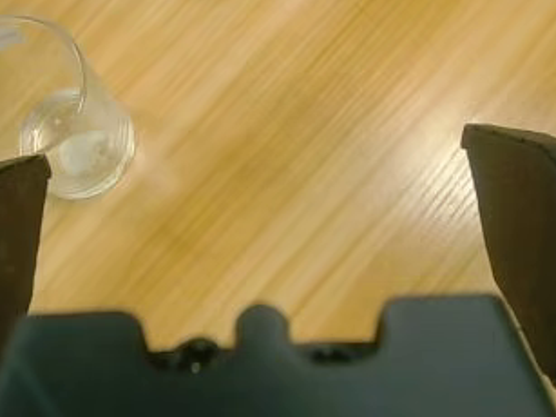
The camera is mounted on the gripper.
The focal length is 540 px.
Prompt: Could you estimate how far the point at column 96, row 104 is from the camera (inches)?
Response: 9.8 inches

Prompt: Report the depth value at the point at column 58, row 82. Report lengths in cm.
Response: 30.2 centimetres

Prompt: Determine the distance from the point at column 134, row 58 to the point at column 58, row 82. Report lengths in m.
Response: 0.047 metres

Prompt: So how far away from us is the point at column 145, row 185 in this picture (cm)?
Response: 30.5 centimetres

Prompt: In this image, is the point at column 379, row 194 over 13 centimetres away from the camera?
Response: yes

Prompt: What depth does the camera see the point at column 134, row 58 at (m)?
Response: 0.321 metres

